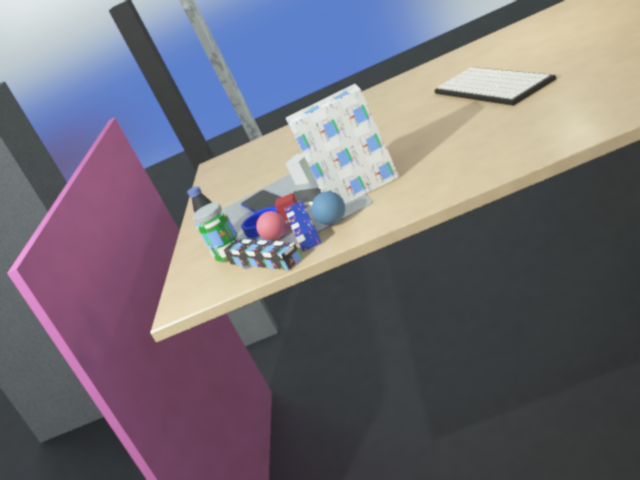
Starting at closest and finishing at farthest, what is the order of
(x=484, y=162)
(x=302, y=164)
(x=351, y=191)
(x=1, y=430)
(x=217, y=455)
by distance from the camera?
(x=484, y=162), (x=351, y=191), (x=302, y=164), (x=217, y=455), (x=1, y=430)

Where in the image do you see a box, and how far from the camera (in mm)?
(343, 145), 1877 mm

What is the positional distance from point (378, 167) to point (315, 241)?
0.24m

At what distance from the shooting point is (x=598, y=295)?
9.038 feet

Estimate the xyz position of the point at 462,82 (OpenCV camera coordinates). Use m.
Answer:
(0.367, -0.406, 2.259)

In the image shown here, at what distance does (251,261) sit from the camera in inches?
72.15

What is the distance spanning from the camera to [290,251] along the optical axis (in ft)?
5.74

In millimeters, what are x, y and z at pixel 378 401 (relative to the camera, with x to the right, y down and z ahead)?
(185, 511, 2771)

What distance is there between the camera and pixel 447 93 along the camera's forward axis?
225.7 centimetres

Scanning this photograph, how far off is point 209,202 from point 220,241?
0.432 ft

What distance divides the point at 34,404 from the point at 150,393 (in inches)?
61.36

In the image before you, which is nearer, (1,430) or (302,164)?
(302,164)

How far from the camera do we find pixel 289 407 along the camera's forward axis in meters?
2.96

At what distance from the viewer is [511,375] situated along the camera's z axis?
2.60m

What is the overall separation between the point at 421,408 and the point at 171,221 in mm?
974

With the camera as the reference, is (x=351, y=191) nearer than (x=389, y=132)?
Yes

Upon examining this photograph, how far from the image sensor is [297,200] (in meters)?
2.05

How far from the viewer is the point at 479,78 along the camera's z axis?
7.298 ft
